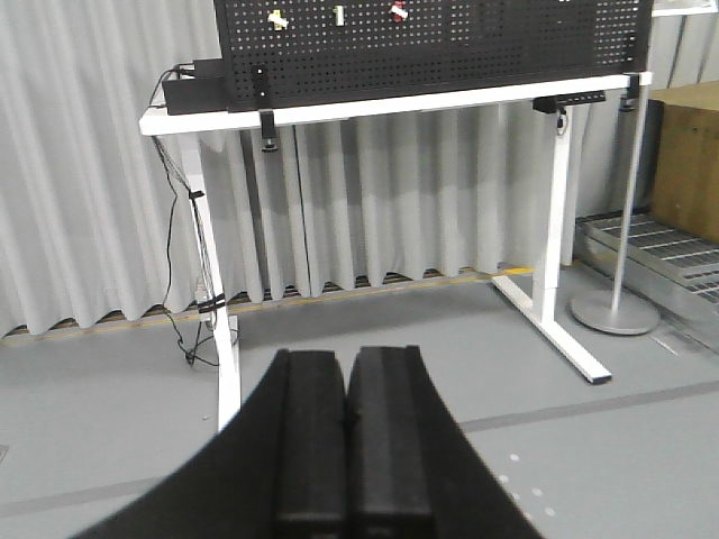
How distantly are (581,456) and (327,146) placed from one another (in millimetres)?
1206

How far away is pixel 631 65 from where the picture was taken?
131.5cm

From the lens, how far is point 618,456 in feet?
4.32

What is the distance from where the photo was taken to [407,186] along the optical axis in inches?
79.88

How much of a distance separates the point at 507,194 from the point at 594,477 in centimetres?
113.0

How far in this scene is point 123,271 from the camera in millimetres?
1953

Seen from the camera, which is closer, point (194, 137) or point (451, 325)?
point (194, 137)

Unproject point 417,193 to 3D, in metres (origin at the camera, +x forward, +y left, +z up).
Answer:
(2.038, -0.257, 0.192)

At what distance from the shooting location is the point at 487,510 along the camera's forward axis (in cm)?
7.1

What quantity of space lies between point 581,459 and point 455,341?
56.6cm

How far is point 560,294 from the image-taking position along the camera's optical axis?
2.06 m

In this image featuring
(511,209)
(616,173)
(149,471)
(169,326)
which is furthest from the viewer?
(616,173)

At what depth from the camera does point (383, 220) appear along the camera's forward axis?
81.84 inches

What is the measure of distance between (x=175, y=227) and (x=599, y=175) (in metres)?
1.72

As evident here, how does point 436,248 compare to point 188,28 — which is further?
point 436,248

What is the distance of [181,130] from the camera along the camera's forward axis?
1.15 meters

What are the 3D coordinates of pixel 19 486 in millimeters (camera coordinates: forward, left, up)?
(1337, 788, -580)

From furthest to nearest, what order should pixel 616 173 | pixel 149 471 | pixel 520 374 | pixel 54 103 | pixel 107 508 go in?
pixel 616 173 > pixel 54 103 > pixel 520 374 > pixel 149 471 > pixel 107 508

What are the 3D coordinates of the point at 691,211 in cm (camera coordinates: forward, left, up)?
(198.1, -121.8, 12.1)

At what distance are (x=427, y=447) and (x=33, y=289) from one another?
2147 mm

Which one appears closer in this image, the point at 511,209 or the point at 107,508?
the point at 107,508

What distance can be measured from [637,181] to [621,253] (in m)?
0.68

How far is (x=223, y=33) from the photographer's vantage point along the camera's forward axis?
3.695 ft
